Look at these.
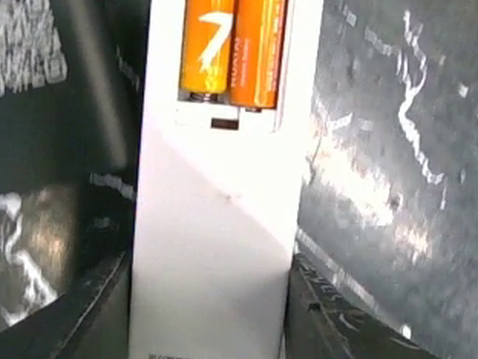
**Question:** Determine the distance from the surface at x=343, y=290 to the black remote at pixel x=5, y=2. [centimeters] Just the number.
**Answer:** 10.8

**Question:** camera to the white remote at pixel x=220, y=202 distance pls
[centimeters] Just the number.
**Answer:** 12.9

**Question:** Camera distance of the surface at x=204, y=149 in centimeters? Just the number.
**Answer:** 12.8

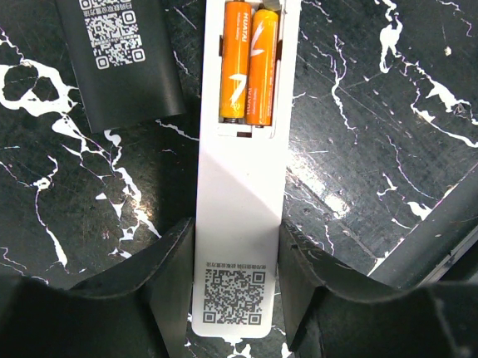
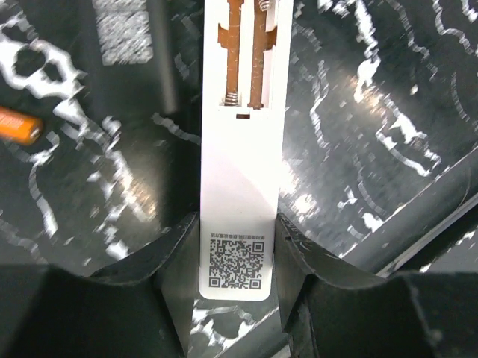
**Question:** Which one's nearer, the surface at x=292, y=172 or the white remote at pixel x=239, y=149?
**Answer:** white remote at pixel x=239, y=149

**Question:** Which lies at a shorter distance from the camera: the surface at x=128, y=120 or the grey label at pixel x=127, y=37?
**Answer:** grey label at pixel x=127, y=37

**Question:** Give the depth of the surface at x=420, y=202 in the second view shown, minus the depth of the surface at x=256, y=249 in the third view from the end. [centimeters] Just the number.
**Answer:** 3.2

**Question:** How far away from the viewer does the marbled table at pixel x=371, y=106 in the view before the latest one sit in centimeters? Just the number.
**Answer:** 15.2

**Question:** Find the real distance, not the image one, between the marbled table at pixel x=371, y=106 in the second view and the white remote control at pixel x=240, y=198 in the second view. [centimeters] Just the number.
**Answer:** 7.8

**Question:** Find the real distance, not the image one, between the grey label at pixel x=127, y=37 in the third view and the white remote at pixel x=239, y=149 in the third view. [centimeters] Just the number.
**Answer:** 6.5

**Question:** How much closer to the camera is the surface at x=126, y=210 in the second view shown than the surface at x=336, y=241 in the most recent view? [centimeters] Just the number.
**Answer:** 2.3

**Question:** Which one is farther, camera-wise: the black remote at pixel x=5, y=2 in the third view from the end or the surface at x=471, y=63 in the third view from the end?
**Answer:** surface at x=471, y=63 in the third view from the end

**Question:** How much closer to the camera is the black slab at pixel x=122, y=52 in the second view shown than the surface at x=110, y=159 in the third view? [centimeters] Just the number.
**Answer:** 2.0

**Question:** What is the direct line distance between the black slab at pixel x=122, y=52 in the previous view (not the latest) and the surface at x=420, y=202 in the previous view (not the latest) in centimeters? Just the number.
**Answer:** 15.4

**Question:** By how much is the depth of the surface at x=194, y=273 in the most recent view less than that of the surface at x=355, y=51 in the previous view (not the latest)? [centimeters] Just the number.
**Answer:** 3.1

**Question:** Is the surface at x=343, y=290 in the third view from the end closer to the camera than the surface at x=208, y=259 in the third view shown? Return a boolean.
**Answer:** False

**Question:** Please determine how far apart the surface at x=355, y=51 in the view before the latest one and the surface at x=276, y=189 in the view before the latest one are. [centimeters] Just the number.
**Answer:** 7.5

